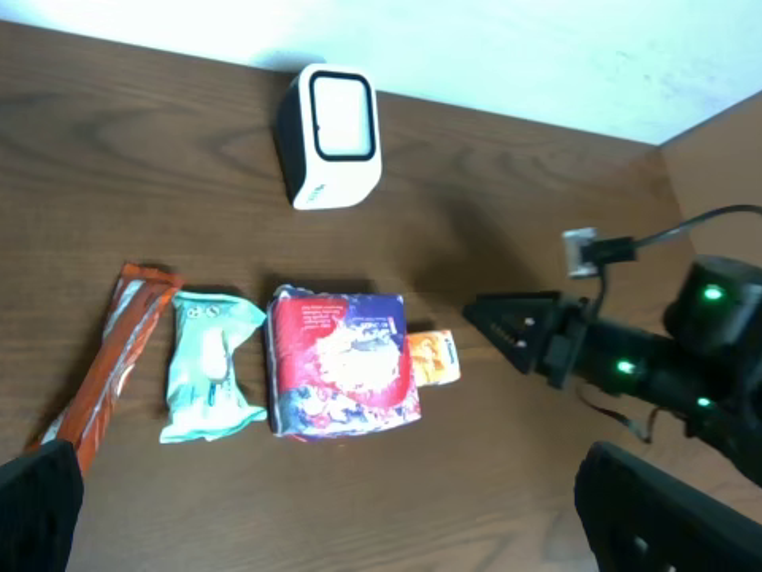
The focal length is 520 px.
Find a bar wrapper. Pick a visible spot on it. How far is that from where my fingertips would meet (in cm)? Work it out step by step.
Where the fingertips would meet: pixel (322, 469), depth: about 9.5 cm
Bar wrapper: pixel (343, 388), depth: about 43.0 cm
Ahead = object depth - fingertip depth = 43.0 - 9.5 = 33.5 cm
Right of the fingertips: about 1.4 cm
Down from the fingertips: about 5.1 cm
Total distance = sqrt(ahead^2 + right^2 + down^2) = sqrt(33.5^2 + 1.4^2 + 5.1^2) = 33.9 cm
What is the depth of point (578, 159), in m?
0.826
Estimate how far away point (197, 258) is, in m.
0.466
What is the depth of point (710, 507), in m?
0.067
